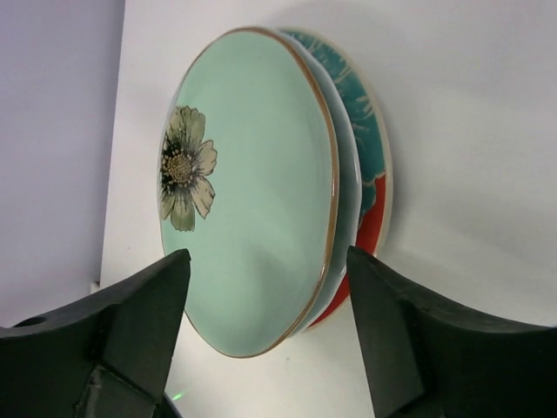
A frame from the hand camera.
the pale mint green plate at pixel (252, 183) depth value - 20 cm
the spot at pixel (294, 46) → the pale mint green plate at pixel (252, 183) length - 8 cm
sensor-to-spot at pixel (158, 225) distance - 42 cm
